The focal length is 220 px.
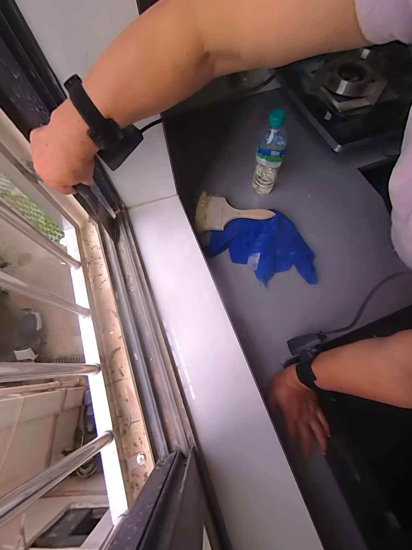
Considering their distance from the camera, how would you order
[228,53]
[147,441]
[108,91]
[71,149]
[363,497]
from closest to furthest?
[228,53] < [108,91] < [71,149] < [147,441] < [363,497]

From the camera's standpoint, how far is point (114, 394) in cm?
43.1

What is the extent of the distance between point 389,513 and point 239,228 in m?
0.65

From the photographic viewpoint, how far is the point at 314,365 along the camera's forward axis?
1.295 feet

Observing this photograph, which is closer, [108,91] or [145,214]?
[108,91]

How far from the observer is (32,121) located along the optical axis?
33.7cm

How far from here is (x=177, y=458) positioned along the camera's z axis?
0.34 metres

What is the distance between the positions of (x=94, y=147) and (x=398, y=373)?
1.547 ft

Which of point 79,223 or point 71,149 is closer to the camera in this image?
point 71,149

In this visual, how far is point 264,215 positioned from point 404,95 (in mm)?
535

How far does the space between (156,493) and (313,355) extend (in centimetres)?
32.0

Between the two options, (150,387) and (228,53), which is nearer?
(228,53)

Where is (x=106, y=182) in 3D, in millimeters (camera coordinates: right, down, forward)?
(-212, -198, 481)

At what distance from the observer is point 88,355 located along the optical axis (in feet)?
1.40

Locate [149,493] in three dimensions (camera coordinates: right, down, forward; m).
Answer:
(-0.065, 0.251, 0.259)

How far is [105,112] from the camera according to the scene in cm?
26.6

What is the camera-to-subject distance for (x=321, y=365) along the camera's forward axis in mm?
378

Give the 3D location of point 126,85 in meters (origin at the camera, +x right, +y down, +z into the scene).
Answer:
(-0.088, -0.211, 0.250)

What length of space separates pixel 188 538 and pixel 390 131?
2.940 feet

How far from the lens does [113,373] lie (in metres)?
0.44

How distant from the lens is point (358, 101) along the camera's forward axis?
625 millimetres

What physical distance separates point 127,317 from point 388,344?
44.0cm

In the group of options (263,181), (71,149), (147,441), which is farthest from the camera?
(263,181)
